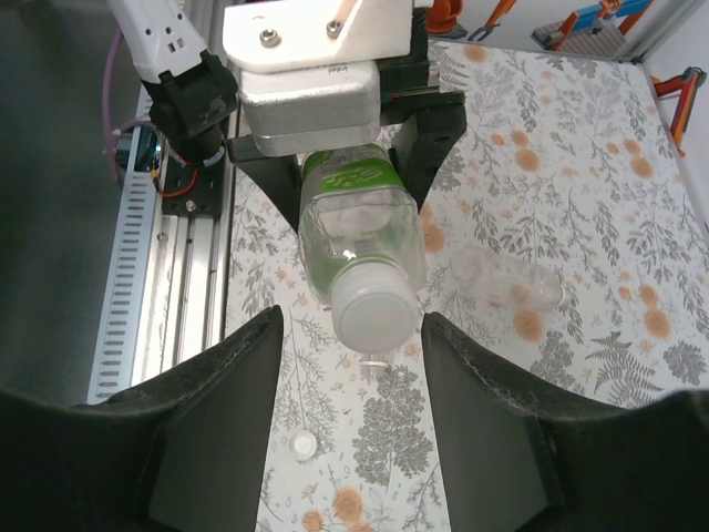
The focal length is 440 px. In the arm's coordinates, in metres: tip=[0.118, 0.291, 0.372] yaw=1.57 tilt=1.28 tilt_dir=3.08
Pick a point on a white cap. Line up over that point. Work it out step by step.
White cap: at (372, 302)
Where the gripper would land: (349, 324)
Offset right in the picture ≈ 0.007 m
Offset up in the picture ≈ 0.006 m
Picture right, in the arm's axes = (cos(yaw), sin(yaw)) = (cos(1.57), sin(1.57)) = (0.001, 1.000)
Picture up, in the arm's axes = (-sin(yaw), cos(yaw)) = (-1.000, 0.001)
Move = offset right · picture right + offset up · picture up = 0.007 · (0.001, 1.000) + 0.006 · (-1.000, 0.001) = (-0.006, 0.007) m
New position = tip + move = (0.118, 0.291) + (-0.006, 0.007) = (0.112, 0.298) m
Length of the move = √((-0.006)² + 0.007²) = 0.009 m
Lined up before the move (within 0.02 m)? 0.009 < 0.02, so yes
